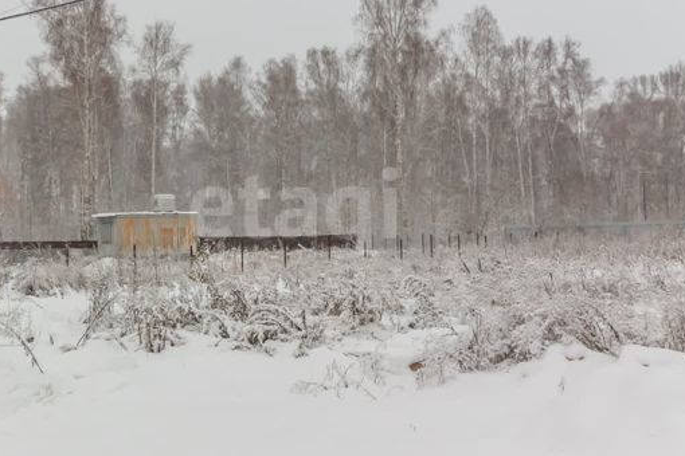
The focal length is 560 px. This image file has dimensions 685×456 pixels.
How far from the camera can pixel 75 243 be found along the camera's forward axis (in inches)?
572

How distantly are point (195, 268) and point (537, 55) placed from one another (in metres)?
28.8

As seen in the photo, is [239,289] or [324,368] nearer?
[324,368]

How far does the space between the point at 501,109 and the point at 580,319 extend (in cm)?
2783

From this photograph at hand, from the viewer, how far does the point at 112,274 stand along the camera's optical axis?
8165mm

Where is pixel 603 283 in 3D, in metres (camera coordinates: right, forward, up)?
(3.32, 7.46, -0.71)

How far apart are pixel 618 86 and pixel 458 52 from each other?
1509 cm

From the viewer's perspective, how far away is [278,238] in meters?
16.9

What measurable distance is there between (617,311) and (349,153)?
27.0 meters

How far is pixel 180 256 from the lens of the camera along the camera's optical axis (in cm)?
1264

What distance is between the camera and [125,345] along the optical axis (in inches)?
220

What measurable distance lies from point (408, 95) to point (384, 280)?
16.2 m

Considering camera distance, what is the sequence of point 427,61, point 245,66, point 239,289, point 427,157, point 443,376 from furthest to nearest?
point 245,66 > point 427,157 > point 427,61 > point 239,289 > point 443,376

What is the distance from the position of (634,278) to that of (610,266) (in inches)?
50.8

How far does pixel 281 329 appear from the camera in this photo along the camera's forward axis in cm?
611

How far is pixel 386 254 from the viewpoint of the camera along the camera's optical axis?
15005 millimetres

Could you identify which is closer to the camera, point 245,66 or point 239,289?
point 239,289

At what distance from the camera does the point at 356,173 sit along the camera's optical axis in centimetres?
3195

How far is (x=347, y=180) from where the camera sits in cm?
3207

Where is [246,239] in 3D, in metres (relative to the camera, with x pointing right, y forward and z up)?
(-2.88, 16.37, -0.33)

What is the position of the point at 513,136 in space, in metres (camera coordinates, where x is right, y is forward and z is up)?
(9.53, 32.06, 5.20)

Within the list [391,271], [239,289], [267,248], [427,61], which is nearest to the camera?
[239,289]
